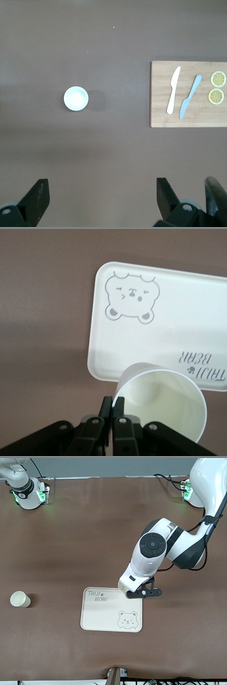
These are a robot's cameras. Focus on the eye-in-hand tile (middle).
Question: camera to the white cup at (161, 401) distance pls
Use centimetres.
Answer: Roughly 21.4 cm.

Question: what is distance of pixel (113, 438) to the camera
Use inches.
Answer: Roughly 3.8 in.

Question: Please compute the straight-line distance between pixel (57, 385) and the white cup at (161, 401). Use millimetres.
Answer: Roughly 231 mm.

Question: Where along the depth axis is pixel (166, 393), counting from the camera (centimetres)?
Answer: Roughly 21.0 cm.

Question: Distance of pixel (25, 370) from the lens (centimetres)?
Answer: Roughly 36.8 cm.

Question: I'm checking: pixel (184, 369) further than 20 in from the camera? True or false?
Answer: False.

